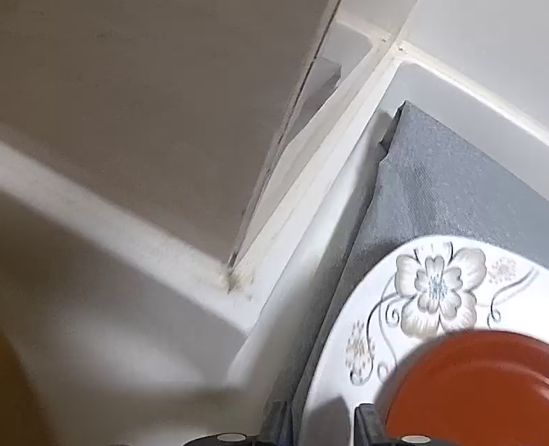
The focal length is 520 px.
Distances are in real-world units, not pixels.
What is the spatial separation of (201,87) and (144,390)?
122mm

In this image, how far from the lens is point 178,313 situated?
172 mm

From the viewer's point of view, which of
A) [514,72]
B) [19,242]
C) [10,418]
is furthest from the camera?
[514,72]

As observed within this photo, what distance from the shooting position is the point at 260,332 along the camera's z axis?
21.6 cm

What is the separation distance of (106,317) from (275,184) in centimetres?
8.2

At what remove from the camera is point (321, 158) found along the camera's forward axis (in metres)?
0.22

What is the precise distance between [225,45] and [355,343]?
0.11 meters

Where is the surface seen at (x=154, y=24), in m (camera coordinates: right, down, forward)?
(-0.028, -0.046, 0.113)

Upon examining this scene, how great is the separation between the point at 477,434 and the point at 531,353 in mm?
46

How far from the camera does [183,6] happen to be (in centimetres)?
10.7

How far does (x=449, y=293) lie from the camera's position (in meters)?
0.21

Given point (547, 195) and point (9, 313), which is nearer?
point (9, 313)

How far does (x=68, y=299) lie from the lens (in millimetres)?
195

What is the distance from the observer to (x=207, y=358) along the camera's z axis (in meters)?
0.19

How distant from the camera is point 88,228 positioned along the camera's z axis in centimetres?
16.4

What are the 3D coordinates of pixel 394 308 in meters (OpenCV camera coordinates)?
(0.046, 0.033, 0.198)

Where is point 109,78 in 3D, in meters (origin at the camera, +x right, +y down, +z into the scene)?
(-0.043, -0.038, 0.129)

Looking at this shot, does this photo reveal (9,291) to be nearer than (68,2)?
No

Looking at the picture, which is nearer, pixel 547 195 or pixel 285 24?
pixel 285 24

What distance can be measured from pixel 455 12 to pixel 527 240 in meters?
0.15

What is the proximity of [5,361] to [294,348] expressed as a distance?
0.12 metres

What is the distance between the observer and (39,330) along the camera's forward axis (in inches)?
7.53

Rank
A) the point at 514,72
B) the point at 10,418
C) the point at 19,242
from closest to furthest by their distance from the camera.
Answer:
the point at 10,418, the point at 19,242, the point at 514,72
